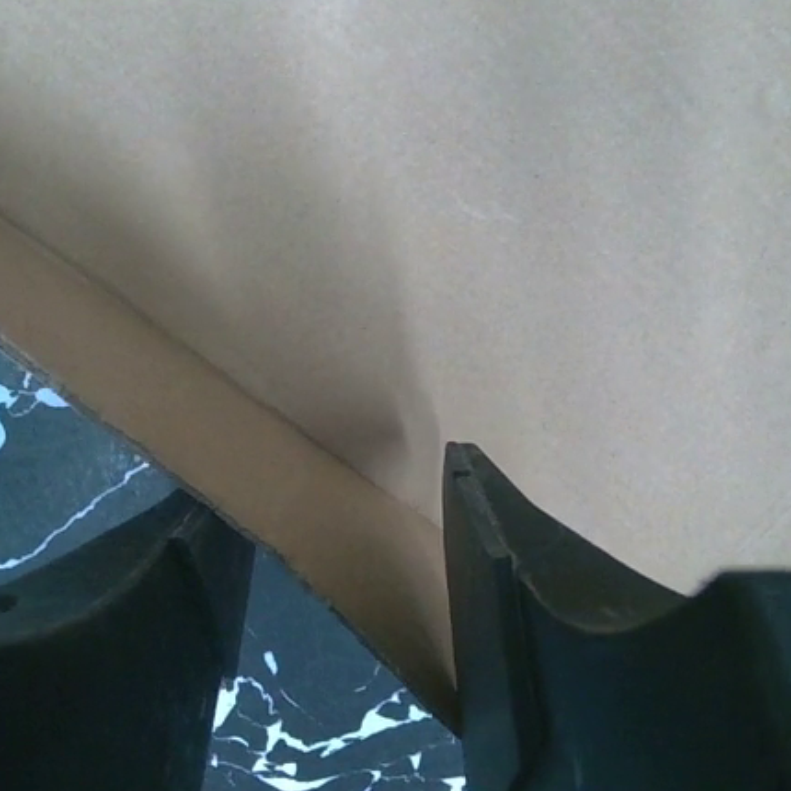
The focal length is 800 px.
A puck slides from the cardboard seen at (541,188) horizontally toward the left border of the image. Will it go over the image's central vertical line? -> Yes
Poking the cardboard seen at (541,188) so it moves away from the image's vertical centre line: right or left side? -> Left
